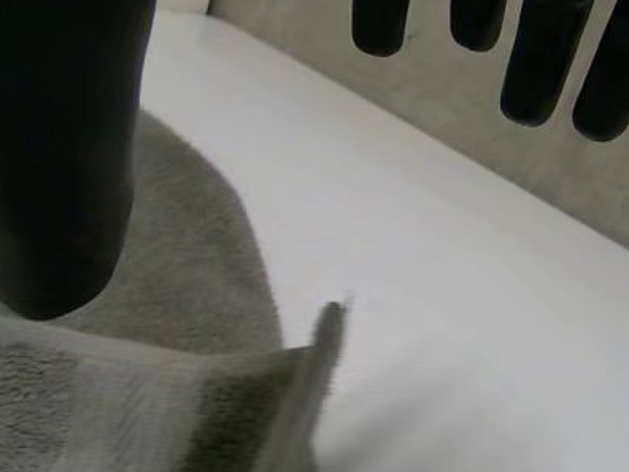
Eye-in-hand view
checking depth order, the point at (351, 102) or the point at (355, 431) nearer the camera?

The point at (355, 431).

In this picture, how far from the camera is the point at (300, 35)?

About 90.4 centimetres.

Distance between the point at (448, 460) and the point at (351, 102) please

57.0 centimetres or so.

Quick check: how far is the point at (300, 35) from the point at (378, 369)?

I get 65.7 centimetres.

